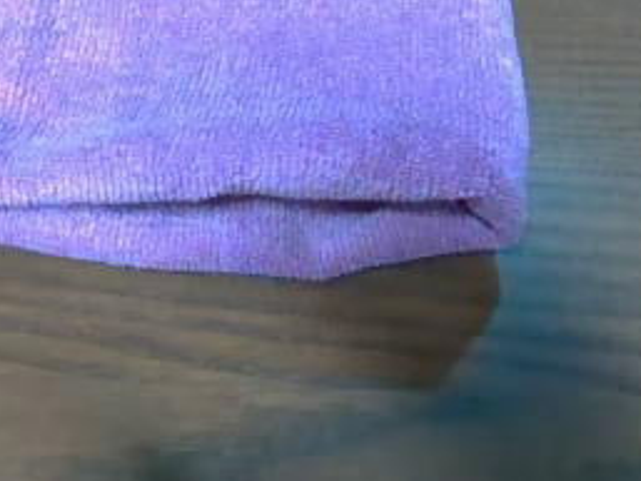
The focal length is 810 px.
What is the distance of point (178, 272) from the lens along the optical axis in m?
0.202

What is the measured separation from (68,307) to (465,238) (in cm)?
9.7

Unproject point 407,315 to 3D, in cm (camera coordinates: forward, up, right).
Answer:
(19.6, -1.8, 2.0)

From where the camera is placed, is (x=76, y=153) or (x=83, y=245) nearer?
(x=76, y=153)

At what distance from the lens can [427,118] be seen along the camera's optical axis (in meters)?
0.174

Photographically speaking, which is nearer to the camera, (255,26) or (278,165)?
(278,165)

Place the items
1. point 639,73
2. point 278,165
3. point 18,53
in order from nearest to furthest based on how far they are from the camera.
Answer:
1. point 278,165
2. point 18,53
3. point 639,73

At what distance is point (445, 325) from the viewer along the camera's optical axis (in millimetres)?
194

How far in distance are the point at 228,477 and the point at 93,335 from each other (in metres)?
0.049

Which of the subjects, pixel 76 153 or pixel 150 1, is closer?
pixel 76 153

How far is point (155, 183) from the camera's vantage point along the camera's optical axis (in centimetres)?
17.0

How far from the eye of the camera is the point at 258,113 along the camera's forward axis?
17.6 cm

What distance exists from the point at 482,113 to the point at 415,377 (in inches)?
2.36

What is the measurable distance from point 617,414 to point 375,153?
79 millimetres

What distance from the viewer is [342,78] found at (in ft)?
0.609

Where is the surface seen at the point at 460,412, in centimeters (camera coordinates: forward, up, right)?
(18.4, -3.9, 3.1)

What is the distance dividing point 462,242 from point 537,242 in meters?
0.024

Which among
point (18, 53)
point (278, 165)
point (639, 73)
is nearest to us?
point (278, 165)

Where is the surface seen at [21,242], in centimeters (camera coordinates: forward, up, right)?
(19.3, 0.0, -7.4)

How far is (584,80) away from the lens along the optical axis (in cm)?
23.1

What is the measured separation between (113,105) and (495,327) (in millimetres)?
103

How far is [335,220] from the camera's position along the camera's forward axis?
7.36 inches

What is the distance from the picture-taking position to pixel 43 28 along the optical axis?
195 mm
